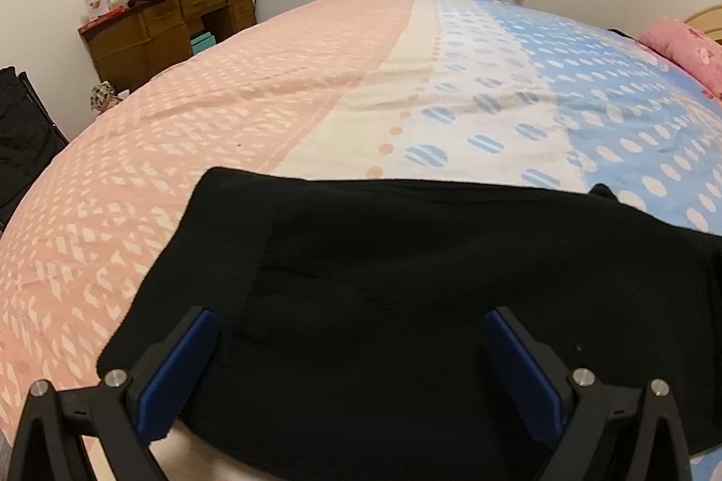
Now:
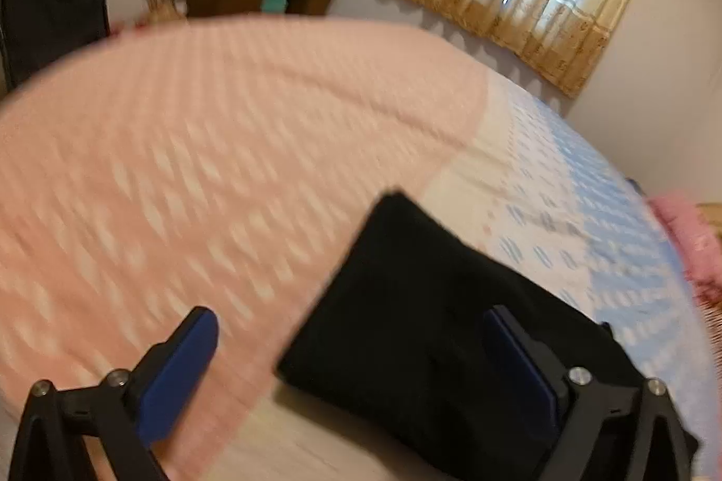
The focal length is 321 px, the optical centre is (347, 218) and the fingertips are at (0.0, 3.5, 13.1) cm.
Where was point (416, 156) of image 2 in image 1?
[294, 117]
